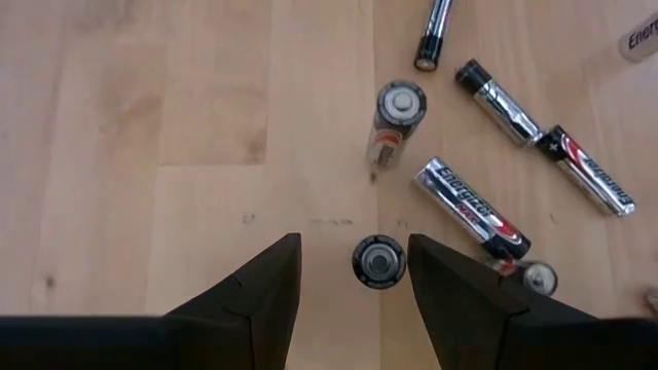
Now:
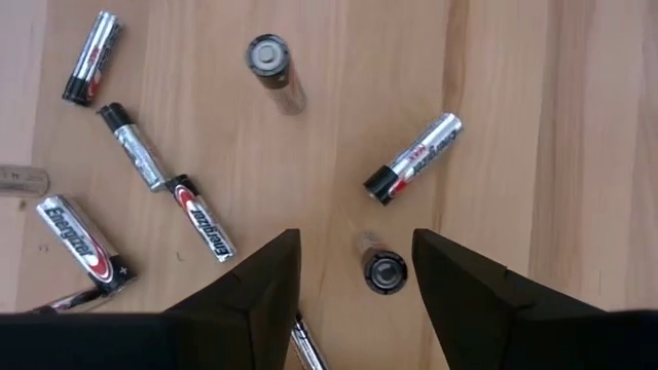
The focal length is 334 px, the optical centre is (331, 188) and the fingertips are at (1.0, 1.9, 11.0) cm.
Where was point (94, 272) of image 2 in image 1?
[502, 234]
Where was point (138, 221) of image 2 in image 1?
[500, 184]
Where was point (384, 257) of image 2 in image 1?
out of view
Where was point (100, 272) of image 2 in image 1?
[507, 234]
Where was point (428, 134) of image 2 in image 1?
out of view
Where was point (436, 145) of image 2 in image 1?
out of view
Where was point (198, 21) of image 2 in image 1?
out of view
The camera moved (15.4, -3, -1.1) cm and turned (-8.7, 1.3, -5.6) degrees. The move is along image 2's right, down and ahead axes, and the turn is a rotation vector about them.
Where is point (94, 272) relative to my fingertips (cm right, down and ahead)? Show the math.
In image 1: (502, 234)
Lens distortion: small
Without the rotation = (502, 234) rotated by (8.7, -1.3, 5.6) degrees = (488, 199)
Shift in x = 488 - 94 = 394 px
Pixels from centre = 488 - 331 = 157 px
Depth = (focal length * move right - pixels from centre * move ahead) / shift = (334 * 15.4 - 157 * (-1.1)) / 394 = (5143.6 - (-172.7)) / 394 = 5316.3 / 394 = 13.5 cm
Right of the camera: about -9.7 cm
Down from the camera: about 3.5 cm
From the fingertips = (right, down, depth) - fingertips = (-9.7, 3.5, 13.5) - (1.0, 1.9, 11.0) = (-10.7, 1.6, 2.5) cm
Between the fingers? no
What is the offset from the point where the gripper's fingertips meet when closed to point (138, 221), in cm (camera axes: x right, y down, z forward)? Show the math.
In image 1: (500, 184)
Lens distortion: small
Without the rotation = (500, 184) rotated by (8.7, -1.3, 5.6) degrees = (494, 149)
Shift in x = 494 - 138 = 356 px
Pixels from centre = 494 - 331 = 163 px
Depth = (focal length * move right - pixels from centre * move ahead) / shift = (334 * 15.4 - 163 * (-1.1)) / 356 = (5143.6 - (-179.3)) / 356 = 5322.9 / 356 = 15.0 cm
Right of the camera = (x - centre x) * depth / focal length = (138 - 331) * 15.0 / 334 = -8.7 cm
Down from the camera = (y - centre y) * depth / focal length = (221 - 188) * 15.0 / 334 = 1.5 cm
From the fingertips = (right, down, depth) - fingertips = (-8.7, 1.5, 15.0) - (1.0, 1.9, 11.0) = (-9.7, -0.4, 4.0) cm
Between the fingers? no
